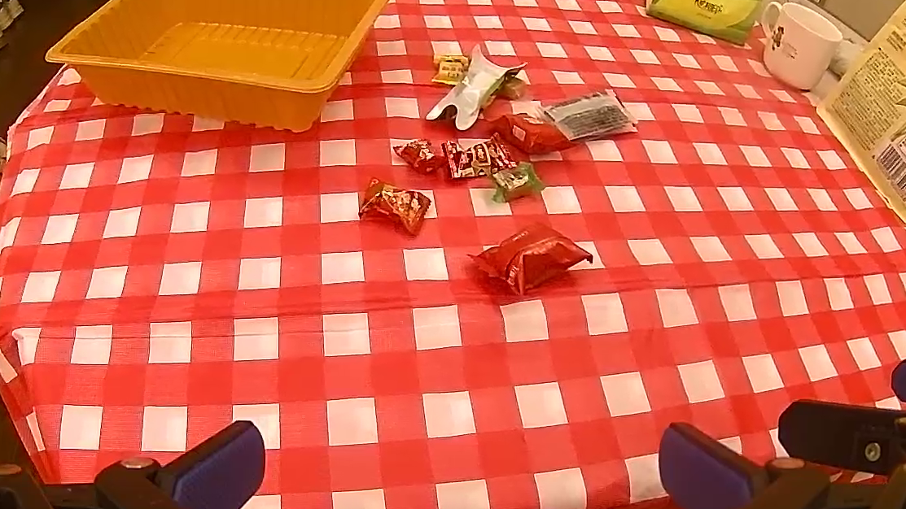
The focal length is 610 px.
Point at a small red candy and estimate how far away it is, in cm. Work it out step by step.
Location: (396, 205)
Edge pixels: (363, 195), (425, 216)
Size in the image = √((425 - 363)² + (216 - 195)²) = 65 px
True size ≈ 4.6 cm
Depth = focal length · true size / size in the image = 610 · 4.6 / 65 = 43.2 cm
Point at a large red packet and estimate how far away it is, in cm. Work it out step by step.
Location: (531, 258)
Edge pixels: (517, 232), (545, 283)
Size in the image = √((545 - 517)² + (283 - 232)²) = 58 px
True size ≈ 3.7 cm
Depth = focal length · true size / size in the image = 610 · 3.7 / 58 = 38.9 cm
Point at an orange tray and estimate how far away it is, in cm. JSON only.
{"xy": [218, 46], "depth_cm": 53.5}
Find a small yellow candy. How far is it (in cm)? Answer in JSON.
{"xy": [450, 68], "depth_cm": 52.8}
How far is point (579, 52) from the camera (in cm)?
59.5
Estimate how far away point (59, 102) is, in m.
0.466
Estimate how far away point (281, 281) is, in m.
0.378
